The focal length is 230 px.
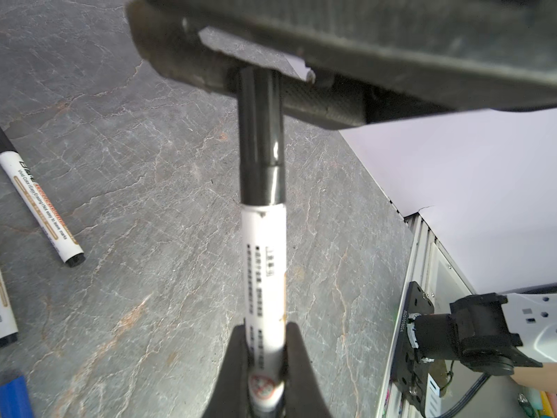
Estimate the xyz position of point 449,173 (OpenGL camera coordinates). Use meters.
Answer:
(0.393, 0.078, -0.578)

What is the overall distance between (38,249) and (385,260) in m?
0.50

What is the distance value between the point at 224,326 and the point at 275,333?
203 millimetres

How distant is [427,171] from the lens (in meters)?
0.59

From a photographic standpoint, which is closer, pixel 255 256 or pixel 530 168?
pixel 255 256

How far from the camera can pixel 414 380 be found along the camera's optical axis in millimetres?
384

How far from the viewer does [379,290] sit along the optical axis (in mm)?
430

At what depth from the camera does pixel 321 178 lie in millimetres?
447

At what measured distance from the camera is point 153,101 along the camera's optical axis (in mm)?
288

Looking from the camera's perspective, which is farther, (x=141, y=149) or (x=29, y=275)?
(x=141, y=149)

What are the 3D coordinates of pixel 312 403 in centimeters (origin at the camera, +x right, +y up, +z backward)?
(0.7, -4.1, -5.4)

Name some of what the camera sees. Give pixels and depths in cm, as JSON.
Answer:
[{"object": "pen", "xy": [264, 260], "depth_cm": 6.3}]

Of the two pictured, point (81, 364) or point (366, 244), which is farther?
point (366, 244)

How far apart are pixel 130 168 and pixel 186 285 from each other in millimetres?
132

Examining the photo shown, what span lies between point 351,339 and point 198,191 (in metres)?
0.29

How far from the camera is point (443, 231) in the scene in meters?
0.66

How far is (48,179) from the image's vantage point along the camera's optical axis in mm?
195

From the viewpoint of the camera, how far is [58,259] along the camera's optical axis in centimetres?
18.1
